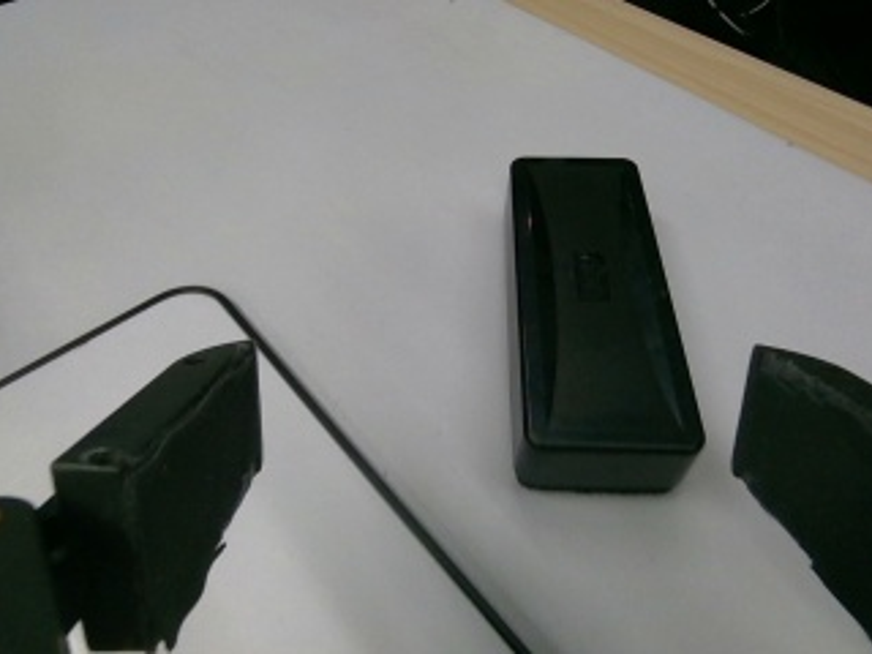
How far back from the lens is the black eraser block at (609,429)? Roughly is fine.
The depth is 0.16 m.
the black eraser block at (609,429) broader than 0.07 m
No
